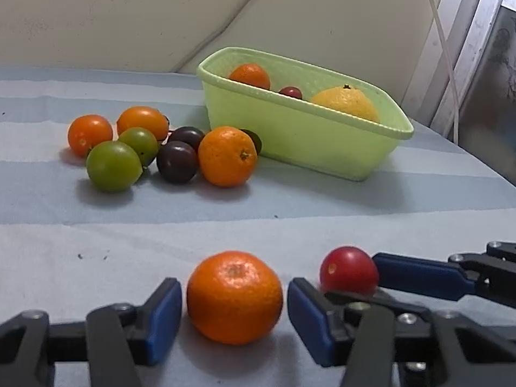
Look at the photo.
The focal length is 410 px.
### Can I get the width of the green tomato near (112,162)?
3.0 cm.

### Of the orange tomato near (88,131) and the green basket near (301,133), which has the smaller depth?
The orange tomato.

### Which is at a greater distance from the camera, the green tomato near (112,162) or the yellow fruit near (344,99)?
The yellow fruit.

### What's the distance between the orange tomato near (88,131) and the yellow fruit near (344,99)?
18.8 cm.

